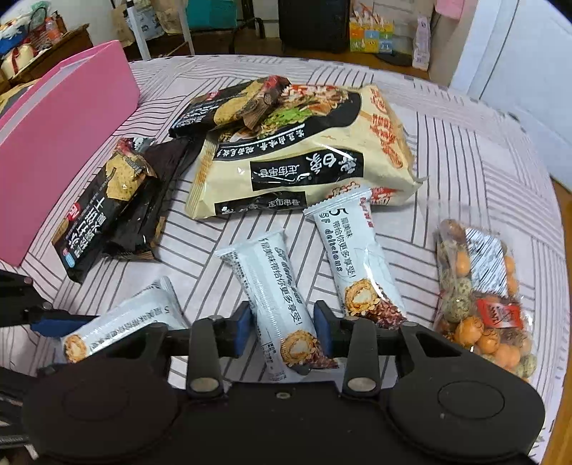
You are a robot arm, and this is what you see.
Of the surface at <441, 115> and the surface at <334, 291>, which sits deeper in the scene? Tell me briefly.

The surface at <441, 115>, I'd say.

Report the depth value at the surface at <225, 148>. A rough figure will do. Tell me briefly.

About 19 centimeters.

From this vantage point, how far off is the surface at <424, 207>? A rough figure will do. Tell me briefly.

Roughly 19 centimeters.

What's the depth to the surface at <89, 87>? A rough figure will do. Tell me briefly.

Close to 21 centimeters.

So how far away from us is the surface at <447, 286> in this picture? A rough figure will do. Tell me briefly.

Estimated at 15 centimeters.

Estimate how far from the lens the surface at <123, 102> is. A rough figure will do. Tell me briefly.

It's 27 centimeters away.

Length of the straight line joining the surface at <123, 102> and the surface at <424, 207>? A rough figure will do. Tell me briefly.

Approximately 37 centimeters.

